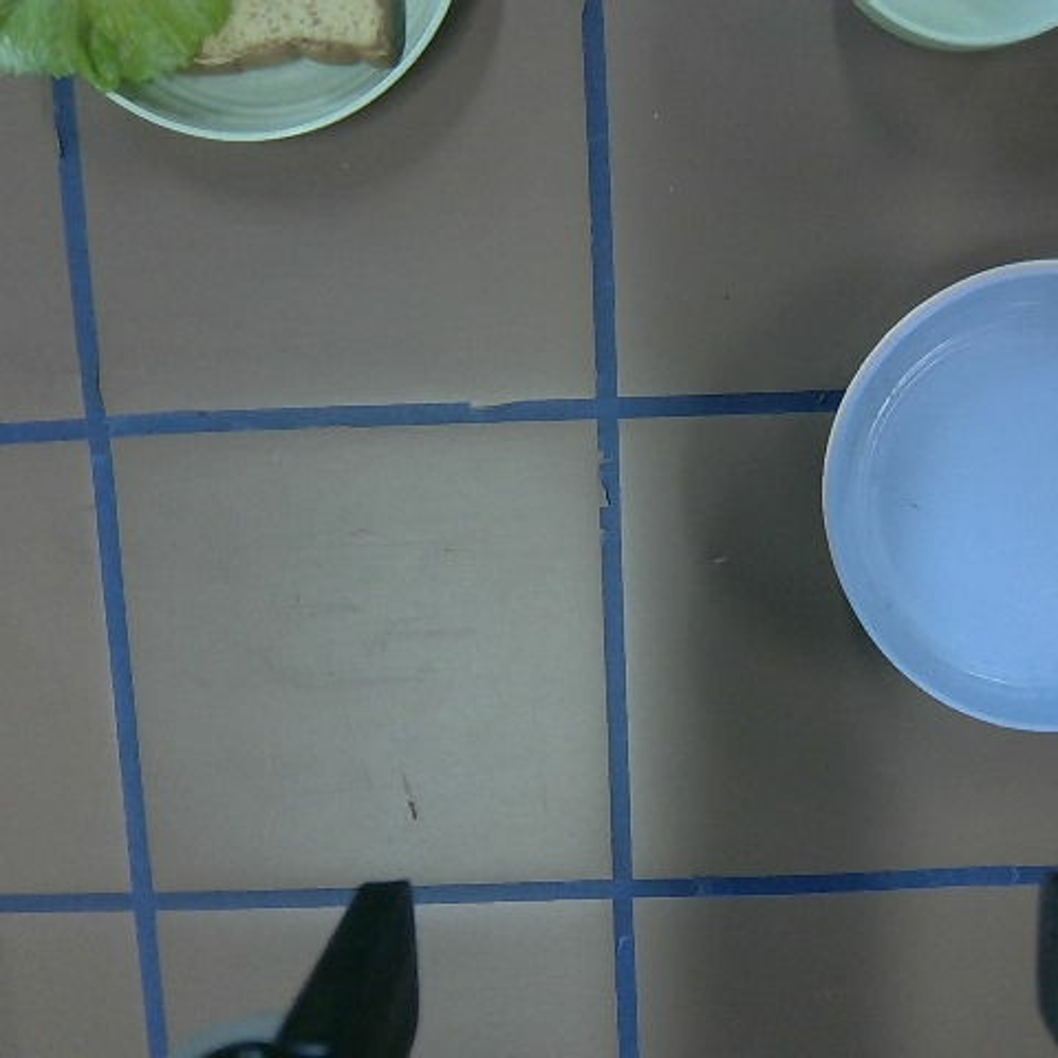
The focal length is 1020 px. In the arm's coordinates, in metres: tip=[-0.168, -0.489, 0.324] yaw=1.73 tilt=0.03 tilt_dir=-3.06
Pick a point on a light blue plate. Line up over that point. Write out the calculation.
Light blue plate: at (1054, 497)
Spot straight below the gripper: (671, 593)
Offset right in the image ~ 0.178 m
Offset up in the image ~ 0.042 m
Image right, in the arm's axes = (cos(yaw), sin(yaw)) = (cos(1.73), sin(1.73)) = (-0.159, 0.987)
Image up, in the arm's axes = (-sin(yaw), cos(yaw)) = (-0.987, -0.159)
Move = offset right * image right + offset up * image up = 0.178 * (-0.159, 0.987) + 0.042 * (-0.987, -0.159) = (-0.070, 0.169) m
Target = tip + move = (-0.168, -0.489) + (-0.070, 0.169) = (-0.238, -0.320) m
Length of the move = sqrt((-0.070)**2 + 0.169**2) = 0.183 m
Lined up to begin with (within 0.02 m)? 0.183 >= 0.02, so no
